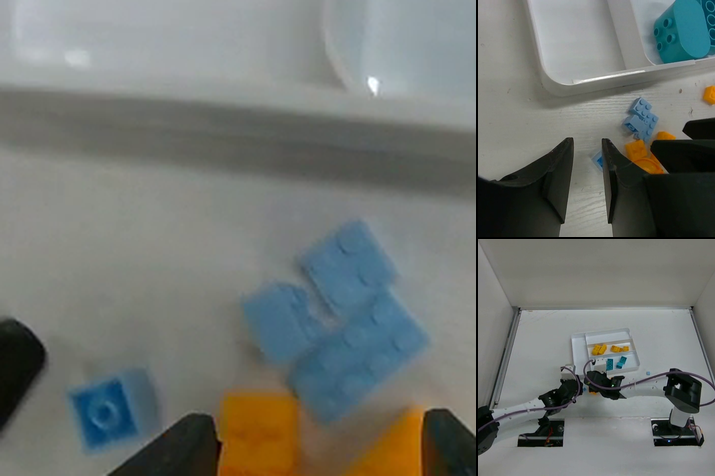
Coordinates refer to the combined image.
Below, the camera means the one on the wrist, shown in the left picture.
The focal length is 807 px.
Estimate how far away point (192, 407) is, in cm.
19.0
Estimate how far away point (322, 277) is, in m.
0.176
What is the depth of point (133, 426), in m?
0.183
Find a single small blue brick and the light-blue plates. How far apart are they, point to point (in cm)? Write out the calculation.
Single small blue brick: at (108, 411), depth ~ 18.4 cm
Light-blue plates: at (342, 330), depth ~ 17.9 cm
Offset across the image ~ 5.7 cm
Depth offset = 18.4 - 17.9 = 0.5 cm
Straight-line distance = sqrt(offset across the image**2 + depth offset**2) = sqrt(5.7**2 + 0.5**2) = 5.7 cm
